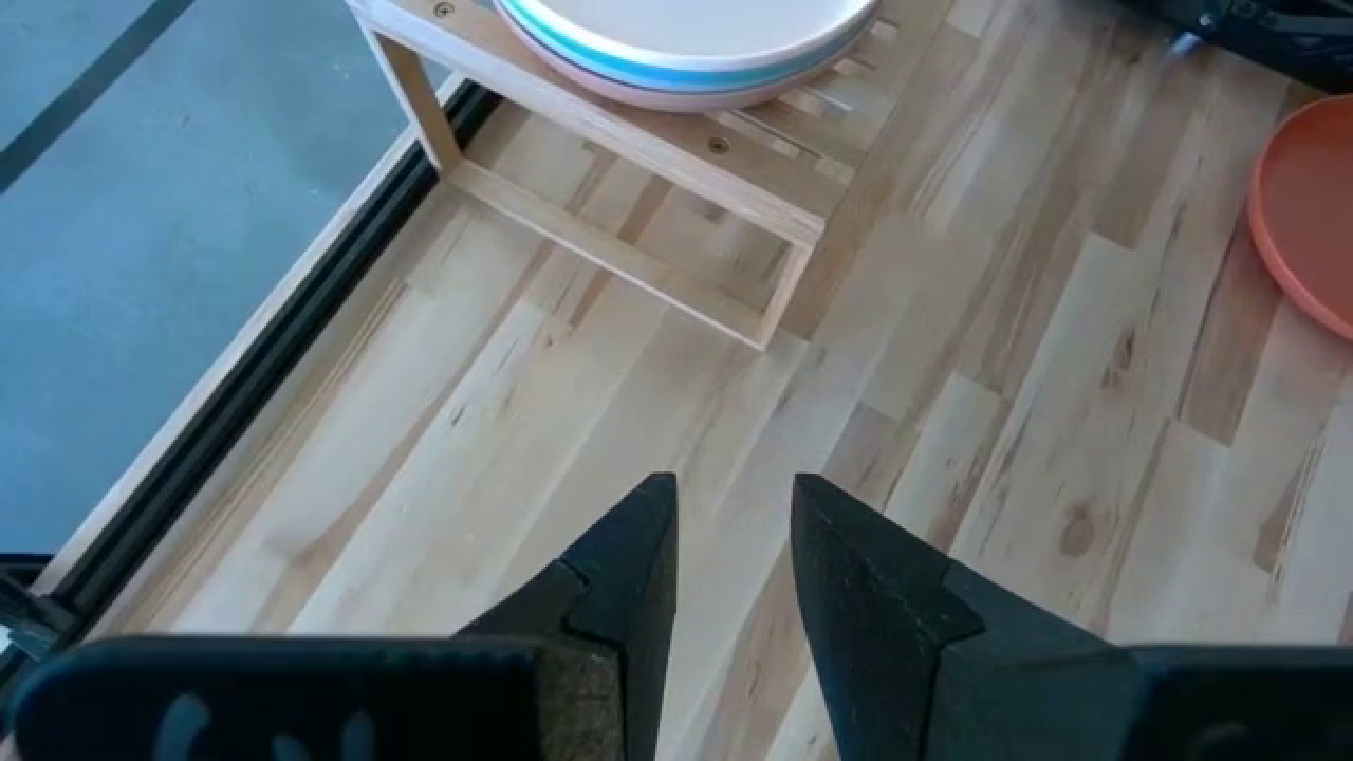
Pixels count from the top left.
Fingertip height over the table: 305 mm
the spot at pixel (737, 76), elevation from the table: 198 mm
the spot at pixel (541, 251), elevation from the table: 0 mm
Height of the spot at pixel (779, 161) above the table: 168 mm
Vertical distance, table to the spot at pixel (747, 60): 205 mm
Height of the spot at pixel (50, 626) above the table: 28 mm
